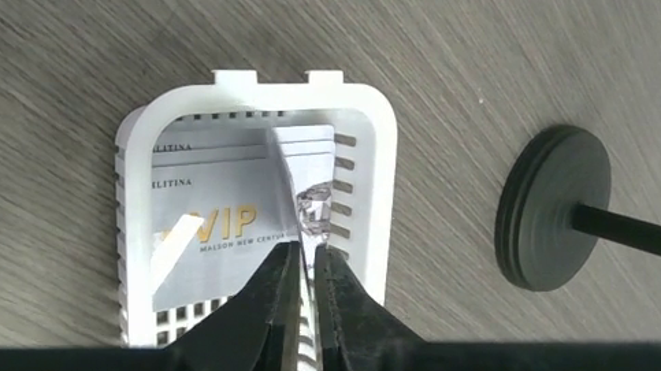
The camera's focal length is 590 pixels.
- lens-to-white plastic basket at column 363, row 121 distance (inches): 8.8
